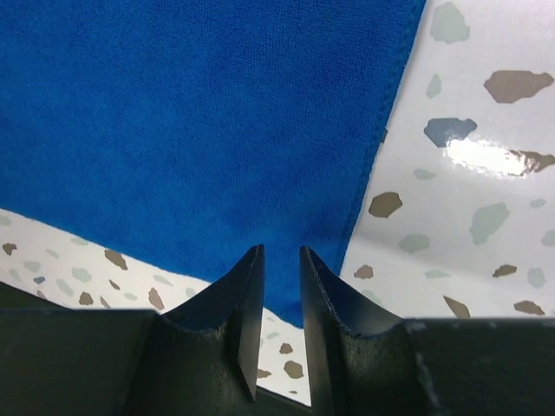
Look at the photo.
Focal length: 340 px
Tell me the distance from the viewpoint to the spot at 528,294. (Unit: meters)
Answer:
Roughly 0.161 m
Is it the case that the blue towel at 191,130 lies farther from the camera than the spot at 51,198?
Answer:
Nope
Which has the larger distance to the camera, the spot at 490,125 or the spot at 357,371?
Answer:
The spot at 490,125
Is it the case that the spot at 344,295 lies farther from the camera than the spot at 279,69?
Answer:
Nope
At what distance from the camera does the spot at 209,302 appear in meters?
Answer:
Roughly 0.085 m
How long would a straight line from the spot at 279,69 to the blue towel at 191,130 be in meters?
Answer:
Roughly 0.054 m
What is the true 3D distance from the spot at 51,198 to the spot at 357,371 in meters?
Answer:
Roughly 0.240 m
